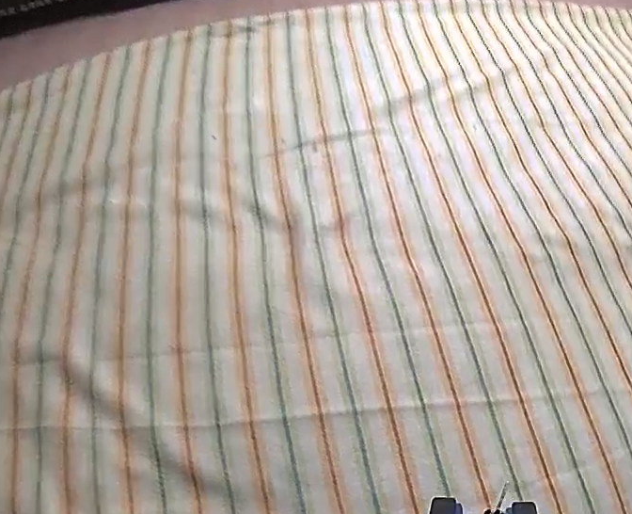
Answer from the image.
Along the optical axis, what's the offset from the point at column 569, row 386 to the point at column 476, row 32? Report lengths in cm. Roughly is fine.
12 cm
Report the point-to-point distance between the point at column 569, row 386 and the point at column 476, row 32. Report lengths in cm. Roughly is fine.
19 cm
Distance of the point at column 413, row 437 from the lens? Report lengths in cm. Roughly is fine.
15 cm
hey which is further back, the point at column 35, row 104 or the point at column 555, row 452
The point at column 35, row 104
From where this photo was taken, how far away is the point at column 102, row 459? Report lengths in cm. Roughly is fine.
15 cm
Estimate the distance from the camera to the point at column 122, row 266. Report lengths in cm. Roughly is fine.
18 cm
